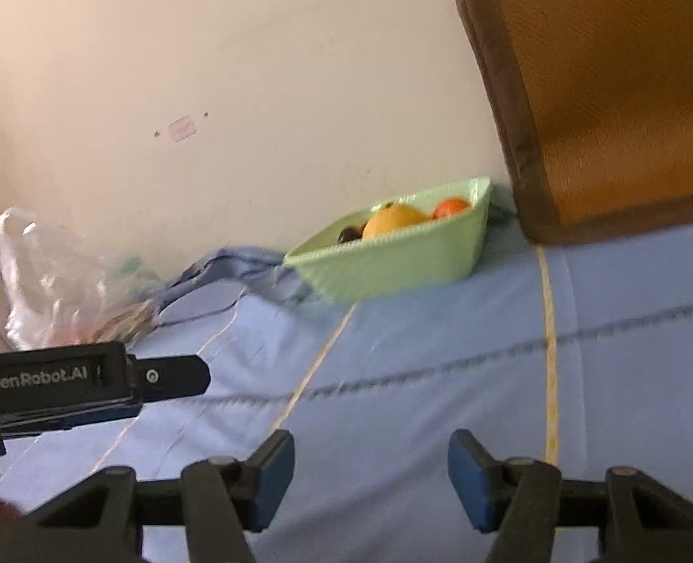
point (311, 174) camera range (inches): 21
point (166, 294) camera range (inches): 24
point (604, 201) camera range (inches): 15
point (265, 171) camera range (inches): 21
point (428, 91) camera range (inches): 18
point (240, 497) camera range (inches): 3
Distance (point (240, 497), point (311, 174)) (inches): 19
